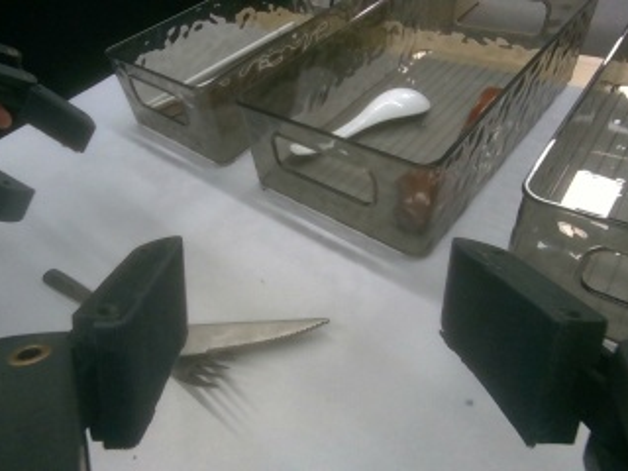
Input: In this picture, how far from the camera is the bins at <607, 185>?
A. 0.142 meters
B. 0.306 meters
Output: B
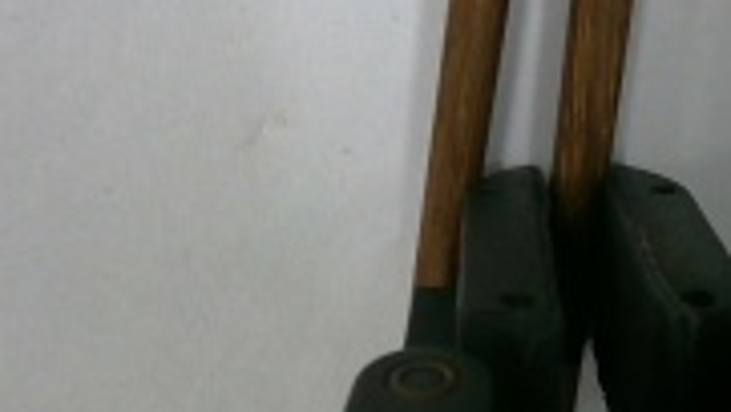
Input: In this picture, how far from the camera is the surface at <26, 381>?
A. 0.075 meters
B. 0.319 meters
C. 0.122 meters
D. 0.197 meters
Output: C
